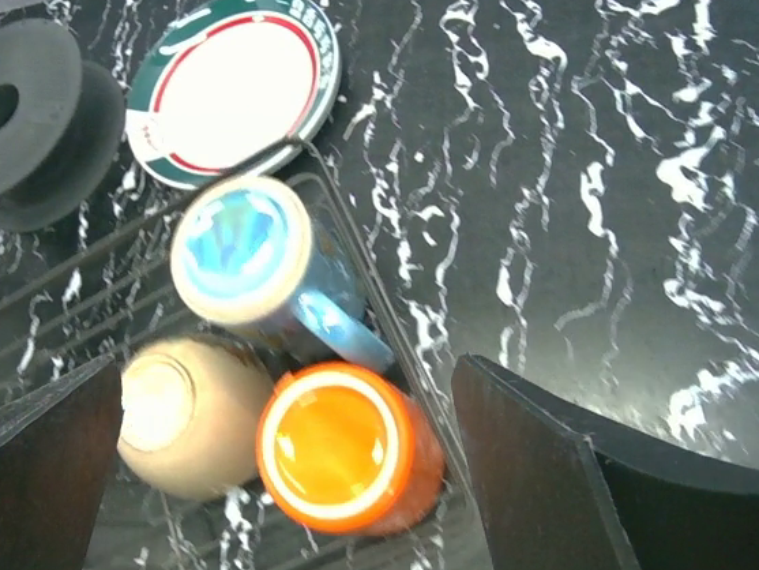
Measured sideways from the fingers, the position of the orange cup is 34 millimeters right.
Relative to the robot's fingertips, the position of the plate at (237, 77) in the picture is higher.
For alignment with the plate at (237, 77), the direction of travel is left.
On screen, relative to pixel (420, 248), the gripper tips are lower.
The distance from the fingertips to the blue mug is 154 millimeters.
